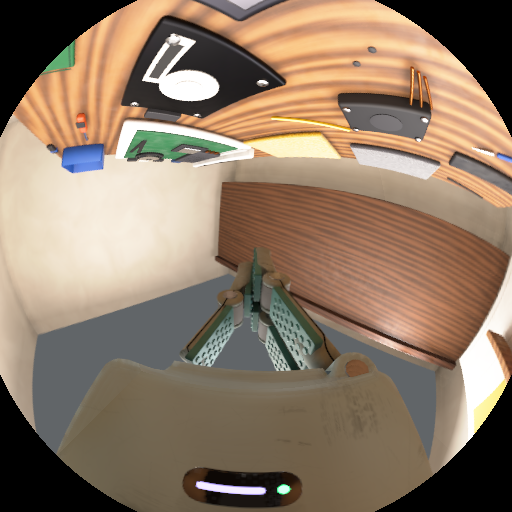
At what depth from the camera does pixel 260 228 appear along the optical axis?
173.0 cm

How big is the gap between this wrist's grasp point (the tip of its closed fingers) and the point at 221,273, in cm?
265.7

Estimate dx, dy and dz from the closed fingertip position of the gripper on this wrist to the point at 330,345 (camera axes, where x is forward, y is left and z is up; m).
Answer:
(-0.080, -0.028, -0.012)

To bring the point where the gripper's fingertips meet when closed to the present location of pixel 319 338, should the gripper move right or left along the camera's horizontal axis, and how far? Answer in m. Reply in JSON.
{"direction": "right", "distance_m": 0.023}

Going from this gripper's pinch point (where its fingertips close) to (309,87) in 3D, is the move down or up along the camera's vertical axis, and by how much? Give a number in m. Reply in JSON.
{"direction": "up", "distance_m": 0.336}

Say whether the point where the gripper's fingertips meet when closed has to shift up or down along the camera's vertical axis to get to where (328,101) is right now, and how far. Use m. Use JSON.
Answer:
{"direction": "up", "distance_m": 0.343}

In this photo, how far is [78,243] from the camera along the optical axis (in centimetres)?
102.0

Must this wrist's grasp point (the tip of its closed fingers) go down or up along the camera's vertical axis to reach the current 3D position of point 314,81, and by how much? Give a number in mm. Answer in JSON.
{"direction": "up", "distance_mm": 327}

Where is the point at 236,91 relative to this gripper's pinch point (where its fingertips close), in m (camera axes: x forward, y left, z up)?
(0.091, 0.036, 0.341)

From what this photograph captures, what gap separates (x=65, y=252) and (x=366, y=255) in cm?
271.8

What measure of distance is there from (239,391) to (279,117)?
0.517 metres

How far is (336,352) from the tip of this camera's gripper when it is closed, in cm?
8.9

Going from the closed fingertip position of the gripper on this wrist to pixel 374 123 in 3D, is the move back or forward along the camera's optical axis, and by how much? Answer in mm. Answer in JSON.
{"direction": "forward", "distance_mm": 79}

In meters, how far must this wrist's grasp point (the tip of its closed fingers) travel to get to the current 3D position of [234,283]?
0.024

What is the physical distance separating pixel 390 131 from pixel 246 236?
5.658 feet

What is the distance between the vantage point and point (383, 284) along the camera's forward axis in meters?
1.023

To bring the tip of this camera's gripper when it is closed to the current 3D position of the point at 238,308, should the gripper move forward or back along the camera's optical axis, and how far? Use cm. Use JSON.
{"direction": "back", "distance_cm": 4.1}

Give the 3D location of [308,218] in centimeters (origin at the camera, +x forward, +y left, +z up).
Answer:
(135.8, -44.1, 31.5)

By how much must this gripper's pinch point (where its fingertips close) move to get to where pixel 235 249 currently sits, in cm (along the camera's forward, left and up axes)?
(192.9, 24.7, 9.8)

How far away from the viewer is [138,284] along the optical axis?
5.534ft
